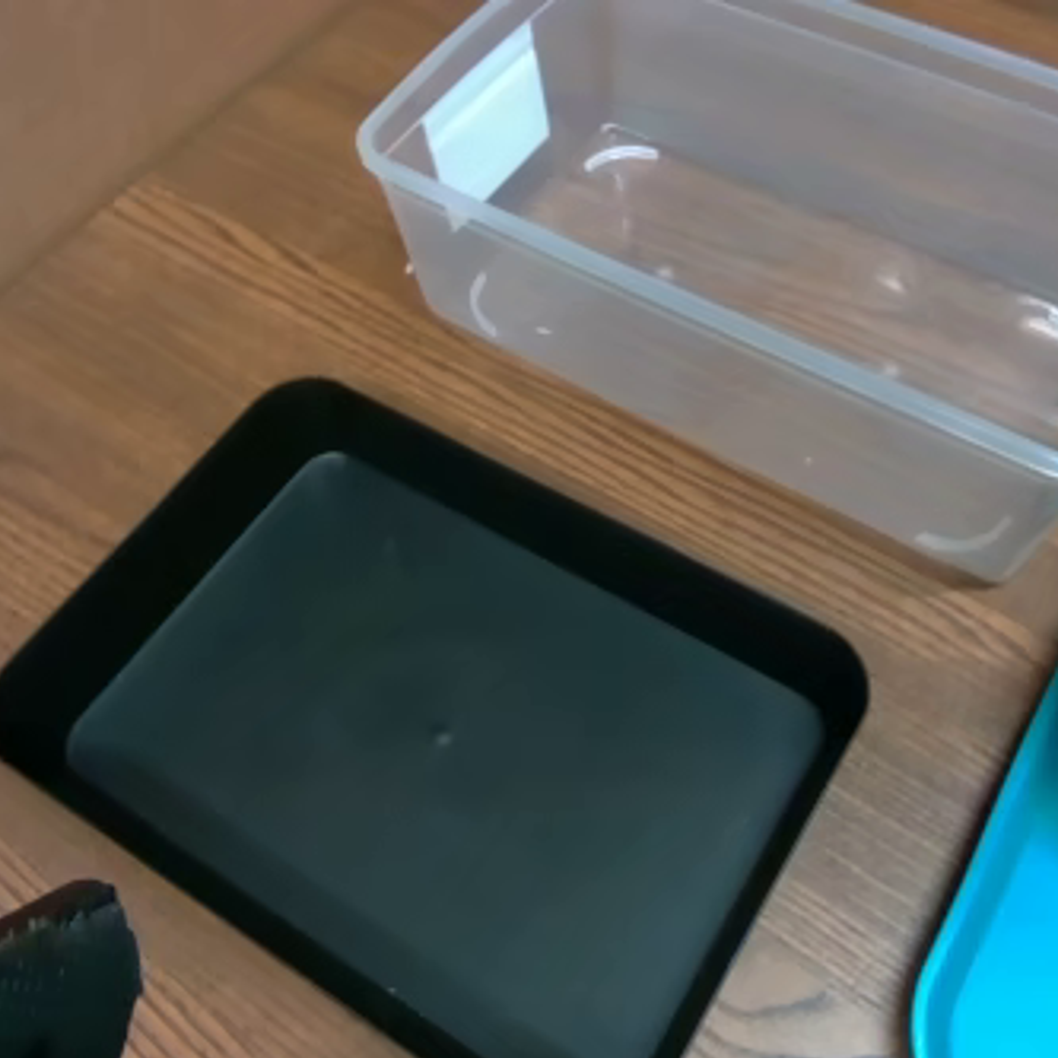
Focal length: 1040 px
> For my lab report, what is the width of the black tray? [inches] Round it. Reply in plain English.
It measures about 11 inches.
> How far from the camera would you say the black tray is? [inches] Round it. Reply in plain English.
Its depth is about 15 inches.
